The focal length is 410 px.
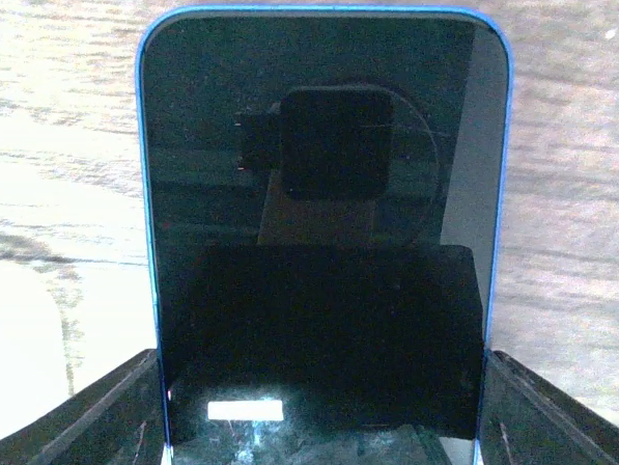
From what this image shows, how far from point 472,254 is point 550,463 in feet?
0.126

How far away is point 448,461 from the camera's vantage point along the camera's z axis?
0.295 feet

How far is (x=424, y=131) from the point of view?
0.078 meters

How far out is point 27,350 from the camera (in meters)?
0.100

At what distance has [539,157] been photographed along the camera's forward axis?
8.4 centimetres

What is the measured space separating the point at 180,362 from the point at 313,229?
4.1 cm

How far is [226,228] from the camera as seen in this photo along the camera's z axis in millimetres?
83

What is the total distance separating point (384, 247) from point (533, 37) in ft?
0.169

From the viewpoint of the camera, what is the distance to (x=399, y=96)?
7.7cm

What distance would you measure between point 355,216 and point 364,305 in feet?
0.062

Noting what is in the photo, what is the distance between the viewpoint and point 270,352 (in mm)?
87

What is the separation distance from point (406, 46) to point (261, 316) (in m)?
0.061

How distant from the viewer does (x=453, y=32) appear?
75 millimetres

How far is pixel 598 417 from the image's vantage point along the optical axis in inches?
2.46

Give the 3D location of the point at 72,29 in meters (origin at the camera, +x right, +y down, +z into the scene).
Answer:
(-0.049, -0.042, 0.082)

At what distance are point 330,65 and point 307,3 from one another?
0.049 feet

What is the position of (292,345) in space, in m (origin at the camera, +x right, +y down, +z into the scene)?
(-0.003, 0.024, 0.086)

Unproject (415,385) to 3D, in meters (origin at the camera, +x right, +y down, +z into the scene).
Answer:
(0.023, 0.033, 0.087)
